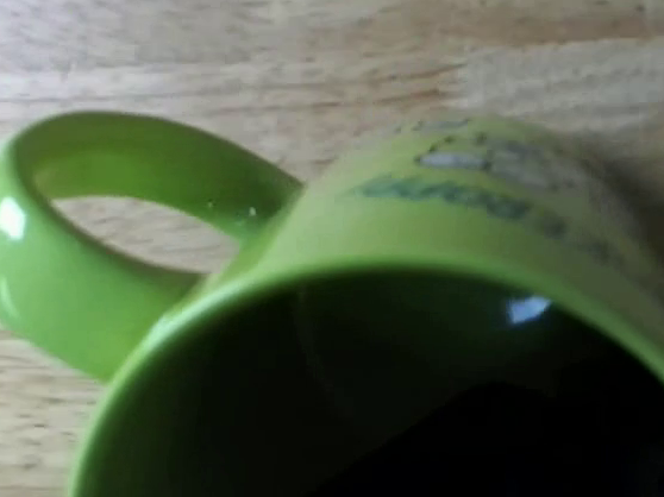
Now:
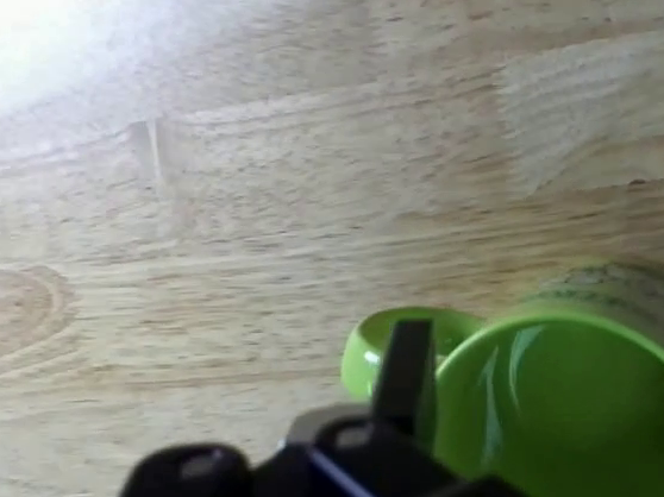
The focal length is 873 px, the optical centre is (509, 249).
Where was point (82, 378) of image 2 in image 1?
out of view
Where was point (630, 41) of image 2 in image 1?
out of view
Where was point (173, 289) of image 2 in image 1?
out of view
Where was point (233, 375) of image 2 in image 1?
[0, 486]
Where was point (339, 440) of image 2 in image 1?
on the gripper
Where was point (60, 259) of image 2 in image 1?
out of view
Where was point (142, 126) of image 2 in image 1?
out of view
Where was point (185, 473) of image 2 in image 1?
on the gripper
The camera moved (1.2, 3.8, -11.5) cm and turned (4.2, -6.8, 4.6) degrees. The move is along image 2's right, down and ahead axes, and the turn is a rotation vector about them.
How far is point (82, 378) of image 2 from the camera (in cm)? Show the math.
Same point in image 1: out of view, so can't triangulate
Depth ≈ 37.2 cm
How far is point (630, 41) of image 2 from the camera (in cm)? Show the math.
Same point in image 1: out of view, so can't triangulate
Depth ≈ 29.8 cm
